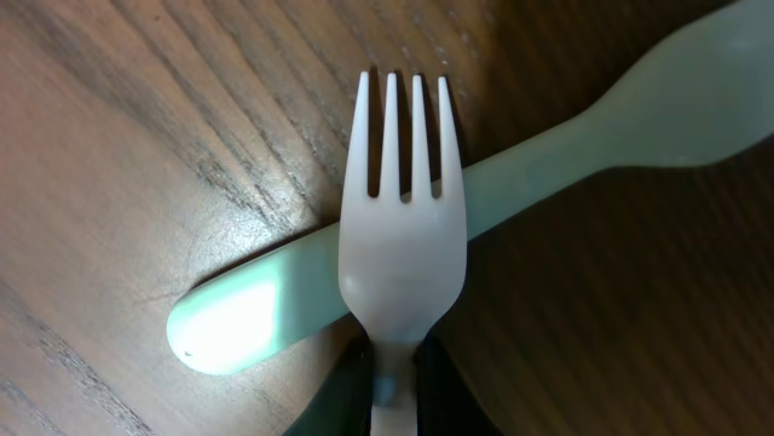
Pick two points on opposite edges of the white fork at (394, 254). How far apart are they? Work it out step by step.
Physical size ≈ 2.6 cm
Edges: (339, 254), (466, 254)
Size in pixels = 466 - 339 = 127 px
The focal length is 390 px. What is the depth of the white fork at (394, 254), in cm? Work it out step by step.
Depth = focal length × physical size / size in pixels = 390 × 2.6 / 127 = 8.0 cm
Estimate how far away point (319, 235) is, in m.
0.086
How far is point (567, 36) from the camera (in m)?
0.078
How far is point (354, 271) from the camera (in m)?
0.081
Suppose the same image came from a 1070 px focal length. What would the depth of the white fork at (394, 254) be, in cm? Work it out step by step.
Depth = focal length × physical size / size in pixels = 1070 × 2.6 / 127 = 21.9 cm
